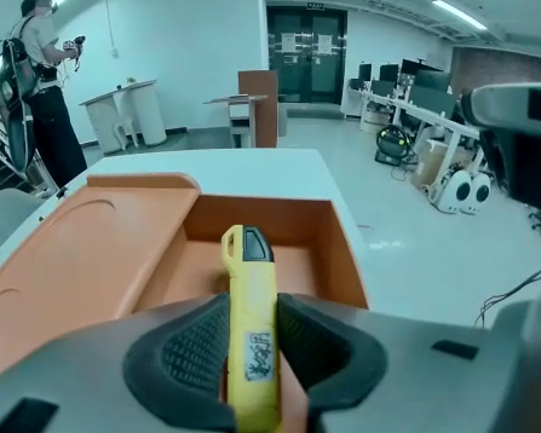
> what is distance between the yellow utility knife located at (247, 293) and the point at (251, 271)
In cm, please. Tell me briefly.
1.3 cm
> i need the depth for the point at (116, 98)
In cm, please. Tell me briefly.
It's about 167.9 cm away.
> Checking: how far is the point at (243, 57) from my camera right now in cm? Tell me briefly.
Maybe 166.8 cm.
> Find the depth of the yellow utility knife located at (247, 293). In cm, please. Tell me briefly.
It's roughly 10.0 cm from the lens.
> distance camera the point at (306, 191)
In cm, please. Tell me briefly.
Maybe 27.2 cm.
